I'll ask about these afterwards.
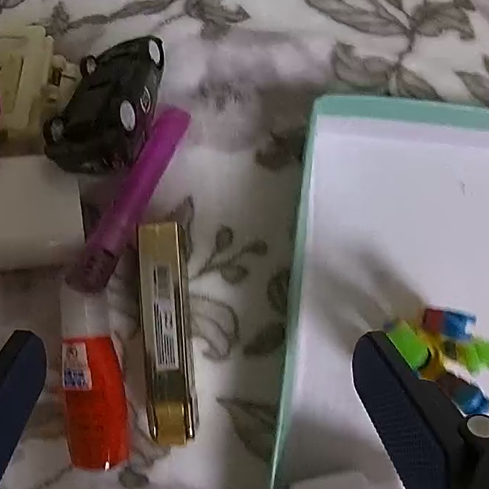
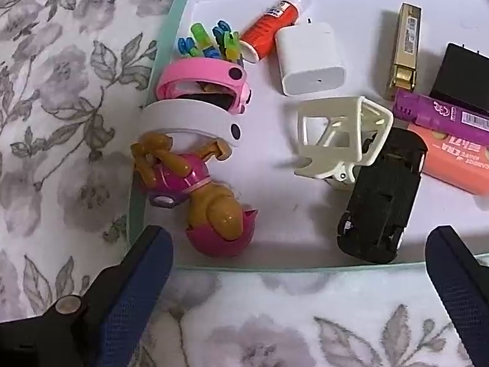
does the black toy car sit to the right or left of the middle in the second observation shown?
Right.
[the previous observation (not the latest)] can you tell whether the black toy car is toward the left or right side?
Left.
